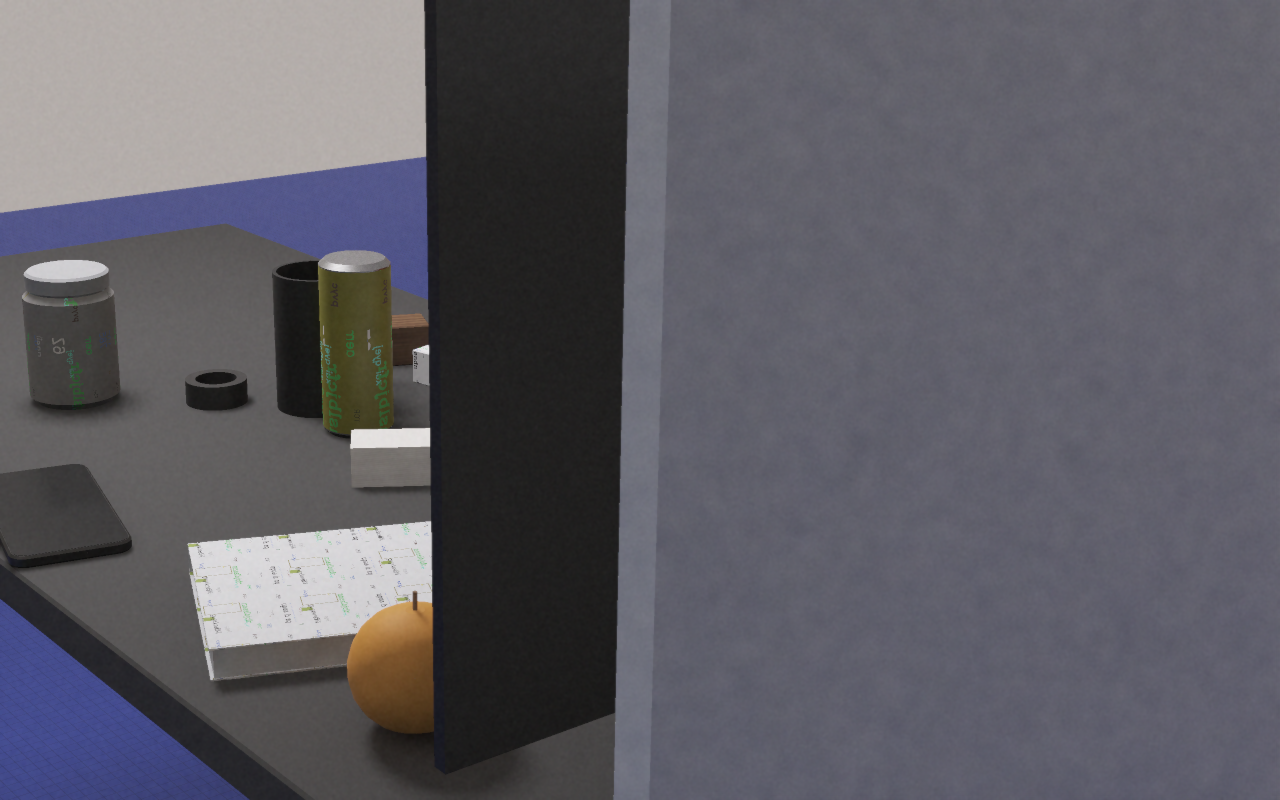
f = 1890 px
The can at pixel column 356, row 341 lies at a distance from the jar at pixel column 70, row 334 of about 0.23 m.
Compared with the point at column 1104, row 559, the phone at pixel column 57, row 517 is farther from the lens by 0.38 m.
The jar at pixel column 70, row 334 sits 1.44 m from the camera.
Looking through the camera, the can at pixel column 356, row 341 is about 1.38 m away.
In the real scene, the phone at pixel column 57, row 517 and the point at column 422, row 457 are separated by 0.25 m, point to point.
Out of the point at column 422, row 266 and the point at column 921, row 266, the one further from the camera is the point at column 422, row 266.
